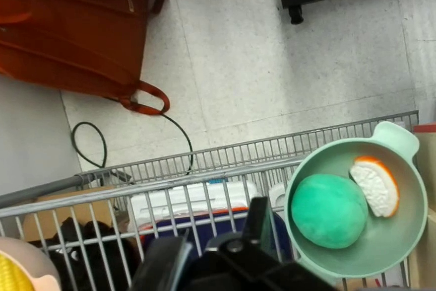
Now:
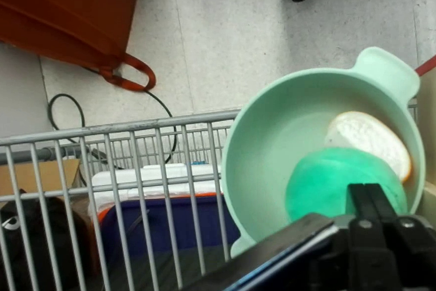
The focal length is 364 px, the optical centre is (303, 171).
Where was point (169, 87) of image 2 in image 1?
[182, 108]
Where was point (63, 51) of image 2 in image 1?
[88, 87]
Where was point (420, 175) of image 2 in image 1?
[424, 204]
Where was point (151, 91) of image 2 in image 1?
[166, 113]
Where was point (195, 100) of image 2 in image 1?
[207, 119]
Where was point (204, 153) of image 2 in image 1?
[221, 169]
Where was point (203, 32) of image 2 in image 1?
[210, 56]
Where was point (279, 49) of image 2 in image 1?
[281, 68]
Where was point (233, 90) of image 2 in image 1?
[241, 108]
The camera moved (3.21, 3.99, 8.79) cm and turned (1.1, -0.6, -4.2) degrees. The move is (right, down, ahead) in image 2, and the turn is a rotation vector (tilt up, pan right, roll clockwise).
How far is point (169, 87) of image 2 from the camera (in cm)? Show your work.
Match in image 1: (182, 108)
Lens distortion: small
Without the rotation = (182, 108) rotated by (-1.1, 0.6, 4.2) degrees = (191, 107)
Disparity in x = 191 - 169 = 22 px
Pixels from centre = 191 - 303 = -112 px
Depth = (focal length · move right - pixels from centre · move ahead) / disparity = (364 · 3.21 - (-112) · 8.79) / 22 = (1168.44 - (-984.48)) / 22 = 2152.92 / 22 = 97.9 cm
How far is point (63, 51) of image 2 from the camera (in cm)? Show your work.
Match in image 1: (88, 87)
Lens distortion: small
Without the rotation = (88, 87) rotated by (-1.1, 0.6, 4.2) degrees = (100, 80)
Disparity in x = 100 - 63 = 37 px
Pixels from centre = 100 - 303 = -203 px
Depth = (focal length · move right - pixels from centre · move ahead) / disparity = (364 · 3.21 - (-203) · 8.79) / 37 = (1168.44 - (-1784.37)) / 37 = 2952.81 / 37 = 79.8 cm
